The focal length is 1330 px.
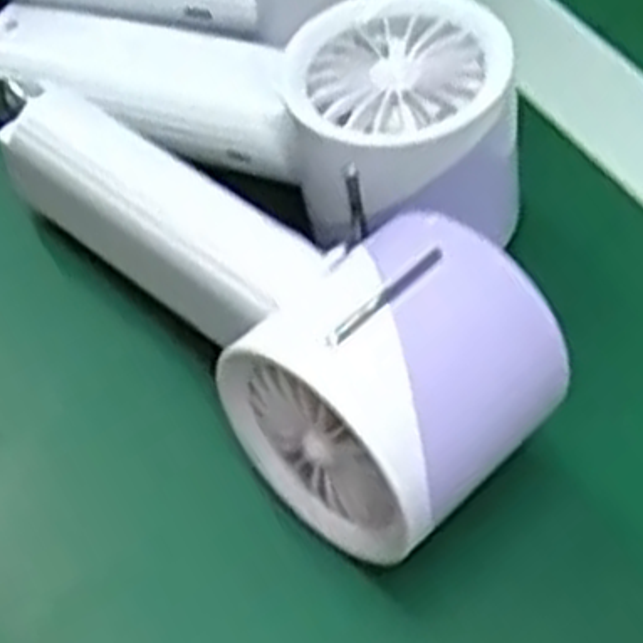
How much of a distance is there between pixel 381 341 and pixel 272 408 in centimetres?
3.7

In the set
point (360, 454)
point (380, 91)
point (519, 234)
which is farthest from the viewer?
point (519, 234)

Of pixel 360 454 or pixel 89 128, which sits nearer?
pixel 360 454

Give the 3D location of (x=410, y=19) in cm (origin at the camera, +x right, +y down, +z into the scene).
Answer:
(2.5, -8.4, 36.9)

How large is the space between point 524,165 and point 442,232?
0.081 metres

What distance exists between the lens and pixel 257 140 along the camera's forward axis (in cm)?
37.7

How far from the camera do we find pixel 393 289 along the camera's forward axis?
1.003ft

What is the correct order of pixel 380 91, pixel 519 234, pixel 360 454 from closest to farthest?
pixel 360 454
pixel 380 91
pixel 519 234

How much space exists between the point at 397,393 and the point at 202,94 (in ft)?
0.451

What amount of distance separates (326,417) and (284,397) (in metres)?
0.013

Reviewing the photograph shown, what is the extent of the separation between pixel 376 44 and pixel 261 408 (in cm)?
11.2

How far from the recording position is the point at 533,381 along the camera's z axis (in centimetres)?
31.7

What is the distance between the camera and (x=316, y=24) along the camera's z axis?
36.9cm

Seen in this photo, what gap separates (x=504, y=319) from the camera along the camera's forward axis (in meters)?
0.309

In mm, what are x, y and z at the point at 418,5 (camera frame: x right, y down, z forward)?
(27, -88, 369)

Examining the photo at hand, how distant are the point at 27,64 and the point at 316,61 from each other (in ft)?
0.355

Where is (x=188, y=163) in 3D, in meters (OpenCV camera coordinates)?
(-0.039, -0.046, 0.387)

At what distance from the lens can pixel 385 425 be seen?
296 millimetres

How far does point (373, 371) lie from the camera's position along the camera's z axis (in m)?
0.296

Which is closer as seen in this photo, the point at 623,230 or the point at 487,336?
the point at 487,336

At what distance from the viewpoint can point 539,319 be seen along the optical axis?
0.317 meters

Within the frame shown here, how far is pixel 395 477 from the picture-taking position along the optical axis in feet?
0.983
